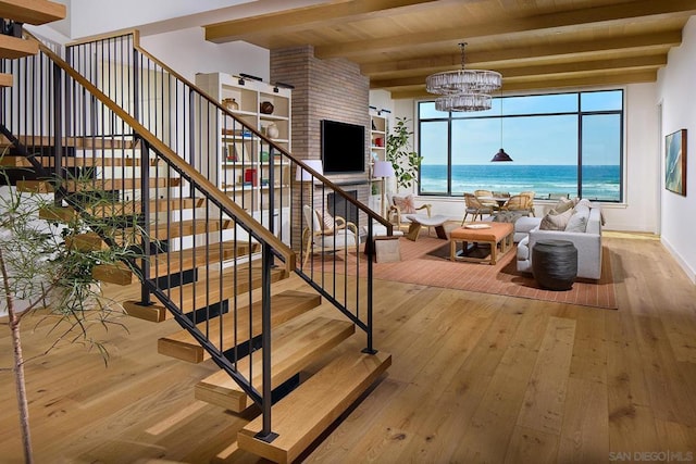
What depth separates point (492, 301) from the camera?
5234 mm

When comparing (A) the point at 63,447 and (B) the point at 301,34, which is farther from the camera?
(B) the point at 301,34

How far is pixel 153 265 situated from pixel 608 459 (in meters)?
2.56

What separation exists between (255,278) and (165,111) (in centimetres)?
375

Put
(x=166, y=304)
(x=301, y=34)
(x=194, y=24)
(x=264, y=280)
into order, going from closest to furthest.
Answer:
1. (x=264, y=280)
2. (x=166, y=304)
3. (x=194, y=24)
4. (x=301, y=34)

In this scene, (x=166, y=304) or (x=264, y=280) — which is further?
(x=166, y=304)

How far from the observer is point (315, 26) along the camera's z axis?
5.99m

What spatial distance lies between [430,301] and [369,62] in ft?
17.2

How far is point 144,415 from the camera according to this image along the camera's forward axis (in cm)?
283

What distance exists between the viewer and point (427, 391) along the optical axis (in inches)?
124

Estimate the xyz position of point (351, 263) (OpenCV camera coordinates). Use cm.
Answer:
(5, 42, 710)

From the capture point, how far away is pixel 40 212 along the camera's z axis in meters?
3.08

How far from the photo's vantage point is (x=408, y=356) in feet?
12.2

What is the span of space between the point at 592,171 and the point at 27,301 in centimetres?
2769

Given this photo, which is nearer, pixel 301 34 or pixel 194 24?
pixel 194 24

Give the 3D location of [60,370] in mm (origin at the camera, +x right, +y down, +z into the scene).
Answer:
(-1873, 899, 3453)

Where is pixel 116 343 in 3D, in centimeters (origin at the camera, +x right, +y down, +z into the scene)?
(-172, 84, 396)

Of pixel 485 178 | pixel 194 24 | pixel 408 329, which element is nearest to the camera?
pixel 408 329

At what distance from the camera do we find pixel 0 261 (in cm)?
203

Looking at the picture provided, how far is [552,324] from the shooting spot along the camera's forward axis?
4477 mm

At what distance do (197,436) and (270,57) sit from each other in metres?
6.59

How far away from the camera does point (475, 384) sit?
3256 millimetres

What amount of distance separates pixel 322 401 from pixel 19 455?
142 centimetres
